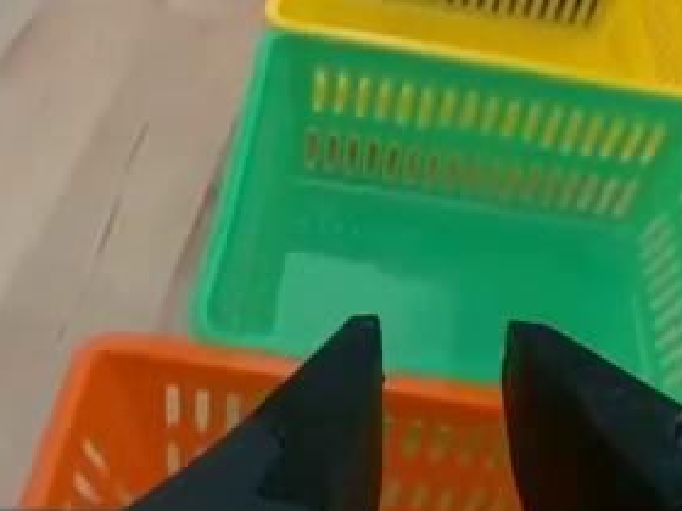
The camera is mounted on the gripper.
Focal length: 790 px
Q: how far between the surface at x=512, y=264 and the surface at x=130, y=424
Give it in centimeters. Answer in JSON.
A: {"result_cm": 14}
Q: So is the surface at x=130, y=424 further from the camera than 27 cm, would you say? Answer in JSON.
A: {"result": false}
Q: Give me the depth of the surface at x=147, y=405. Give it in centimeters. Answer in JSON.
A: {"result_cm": 18}
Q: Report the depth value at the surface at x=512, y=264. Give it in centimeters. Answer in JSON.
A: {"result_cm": 27}
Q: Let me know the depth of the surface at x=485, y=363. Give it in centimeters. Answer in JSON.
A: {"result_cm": 25}
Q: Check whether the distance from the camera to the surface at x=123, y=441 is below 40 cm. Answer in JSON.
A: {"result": true}
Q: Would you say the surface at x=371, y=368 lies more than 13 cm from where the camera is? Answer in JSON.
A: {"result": false}
